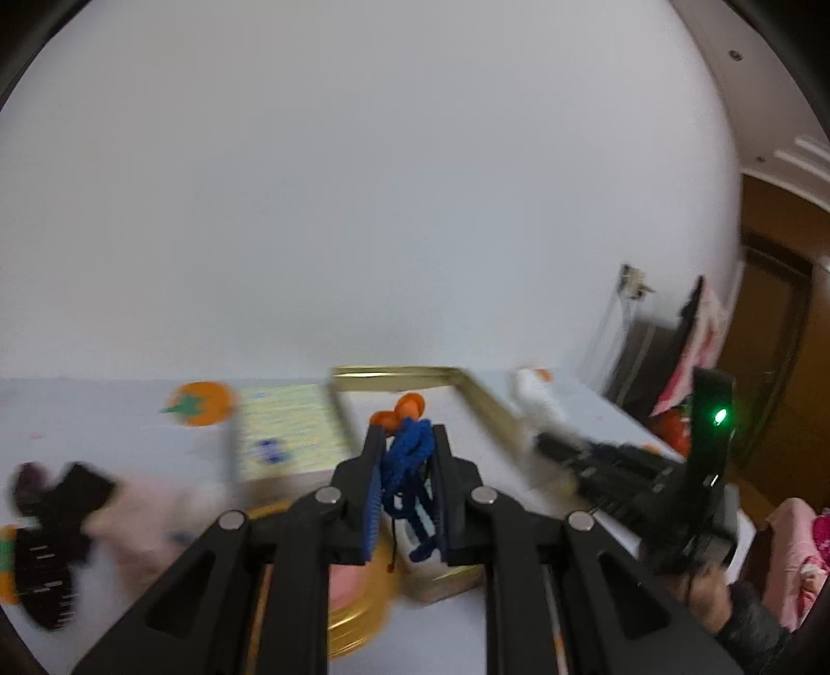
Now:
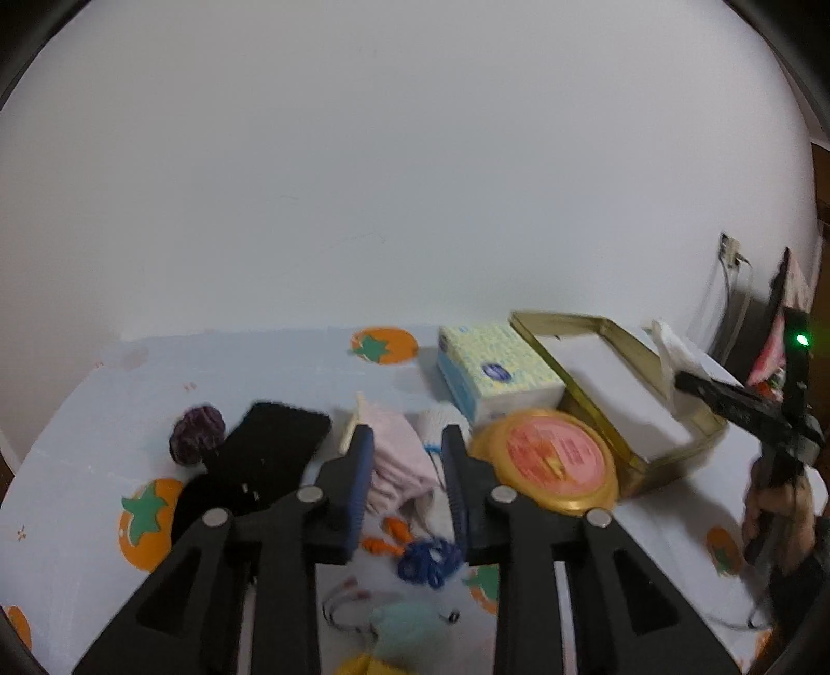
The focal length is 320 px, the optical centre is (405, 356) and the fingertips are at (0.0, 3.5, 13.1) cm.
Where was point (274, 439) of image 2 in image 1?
[64, 505]
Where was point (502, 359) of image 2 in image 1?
[286, 432]
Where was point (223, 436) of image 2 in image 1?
[42, 494]
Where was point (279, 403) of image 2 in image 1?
[82, 466]
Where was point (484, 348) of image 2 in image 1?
[270, 418]
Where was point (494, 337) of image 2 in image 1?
[291, 403]
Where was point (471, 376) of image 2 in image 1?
[237, 454]
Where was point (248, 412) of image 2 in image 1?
[69, 470]
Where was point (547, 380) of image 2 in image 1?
[333, 458]
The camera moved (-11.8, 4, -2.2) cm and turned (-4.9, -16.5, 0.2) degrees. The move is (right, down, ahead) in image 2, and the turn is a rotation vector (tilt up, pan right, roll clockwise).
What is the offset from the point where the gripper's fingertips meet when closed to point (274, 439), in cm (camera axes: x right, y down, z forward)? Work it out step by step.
Match in image 1: (64, 505)
Lens distortion: too large to triangulate
Depth ≈ 22.9 cm
Right of the camera ≈ -10.3 cm
Down from the camera ≈ 6.5 cm
From the fingertips = (right, down, depth) - fingertips = (-10.3, 6.5, 22.9) - (0.0, 3.5, 13.1) = (-10.3, 3.0, 9.8) cm
Between the fingers? no
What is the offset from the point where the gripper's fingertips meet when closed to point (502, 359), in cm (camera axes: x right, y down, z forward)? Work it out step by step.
Match in image 1: (286, 432)
Lens distortion: too large to triangulate
Depth ≈ 28.9 cm
Right of the camera ≈ 9.0 cm
Down from the camera ≈ 0.3 cm
From the fingertips = (right, down, depth) - fingertips = (9.0, 0.3, 28.9) - (0.0, 3.5, 13.1) = (9.0, -3.2, 15.8) cm
Between the fingers? no
